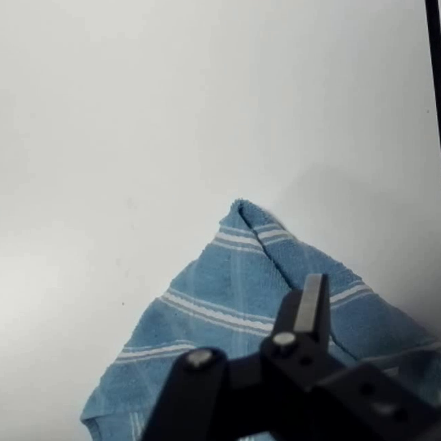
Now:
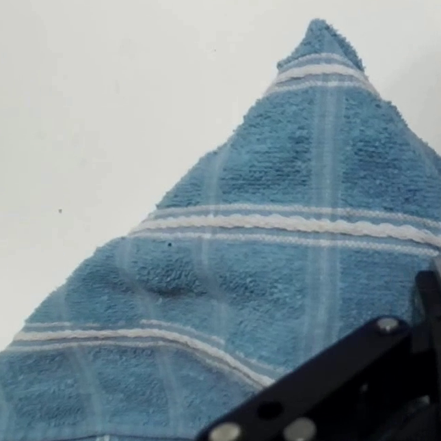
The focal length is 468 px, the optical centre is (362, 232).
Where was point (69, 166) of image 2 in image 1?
[119, 276]
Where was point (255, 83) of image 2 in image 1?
[215, 215]
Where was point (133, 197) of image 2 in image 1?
[162, 290]
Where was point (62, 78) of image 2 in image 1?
[96, 224]
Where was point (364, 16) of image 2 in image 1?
[270, 167]
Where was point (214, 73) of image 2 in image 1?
[188, 212]
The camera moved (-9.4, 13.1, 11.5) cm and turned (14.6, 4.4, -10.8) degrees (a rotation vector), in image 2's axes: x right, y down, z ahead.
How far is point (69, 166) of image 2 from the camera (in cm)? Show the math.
Match in image 1: (119, 276)
Lens distortion: small
Without the rotation = (119, 276) rotated by (-14.6, -4.4, 10.8) degrees = (42, 350)
Shift in y = 350 − 166 = 184 px
Pixels from centre = 350 − 232 = 118 px
Depth = (focal length × move down − pixels from centre × move ahead) / shift = (468 × 13.1 − 118 × 11.5) / 184 = (6130.8 − 1357) / 184 = 4773.8 / 184 = 25.9 cm
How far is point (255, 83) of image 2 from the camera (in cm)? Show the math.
Match in image 1: (215, 215)
Lens distortion: small
Without the rotation = (215, 215) rotated by (-14.6, -4.4, 10.8) degrees = (166, 304)
Shift in y = 304 − 83 = 221 px
Pixels from centre = 304 − 232 = 72 px
Depth = (focal length × move down − pixels from centre × move ahead) / shift = (468 × 13.1 − 72 × 11.5) / 221 = (6130.8 − 828) / 221 = 5302.8 / 221 = 24.0 cm
